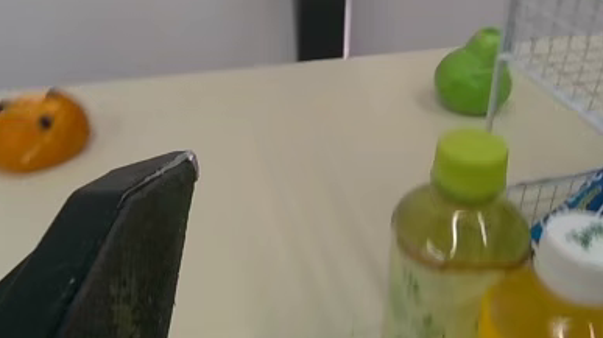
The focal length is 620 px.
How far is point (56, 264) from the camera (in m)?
0.064
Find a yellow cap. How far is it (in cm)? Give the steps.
Position in the image: (472, 156)
Edges: (433, 165), (507, 165)
Apparent span = 507 - 433 = 74 px
True span ≈ 3.0 cm
Depth = focal length · true span / apparent span = 620 · 3.0 / 74 = 25.1 cm
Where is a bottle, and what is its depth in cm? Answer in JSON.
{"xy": [458, 234], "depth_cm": 25.2}
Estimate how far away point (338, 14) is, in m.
0.764
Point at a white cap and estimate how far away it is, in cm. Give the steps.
Position in the image: (583, 259)
Edges: (575, 302), (593, 215)
Apparent span = √((593 - 575)² + (302 - 215)²) = 89 px
True span ≈ 2.8 cm
Depth = focal length · true span / apparent span = 620 · 2.8 / 89 = 19.5 cm
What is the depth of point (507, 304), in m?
0.199
